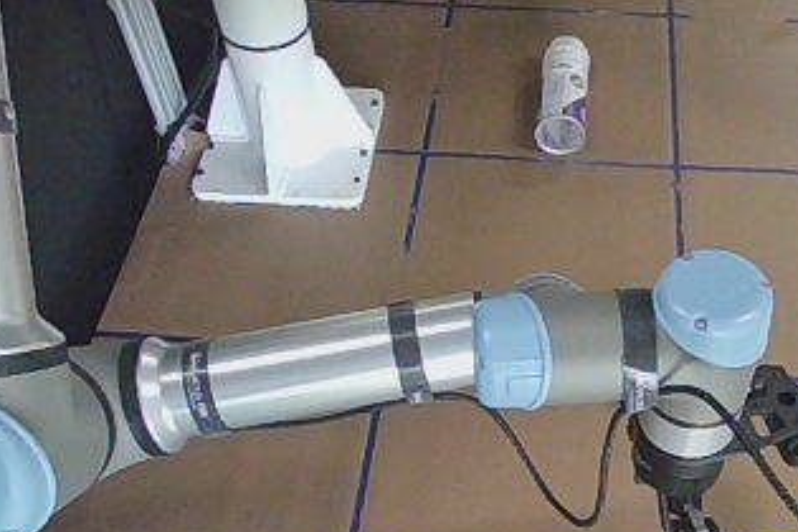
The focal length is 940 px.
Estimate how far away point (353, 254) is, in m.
1.35
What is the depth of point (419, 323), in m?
0.72
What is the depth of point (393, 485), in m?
1.14
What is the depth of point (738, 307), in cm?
57.8
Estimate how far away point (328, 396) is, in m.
0.73
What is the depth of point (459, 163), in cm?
146.3
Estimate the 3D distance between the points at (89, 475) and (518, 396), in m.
0.31
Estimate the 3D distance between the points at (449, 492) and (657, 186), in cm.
61.4
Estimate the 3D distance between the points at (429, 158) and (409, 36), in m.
0.31
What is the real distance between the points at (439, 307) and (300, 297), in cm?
63.0
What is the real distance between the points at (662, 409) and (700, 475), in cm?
8.3
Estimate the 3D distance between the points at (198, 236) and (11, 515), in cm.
86.5
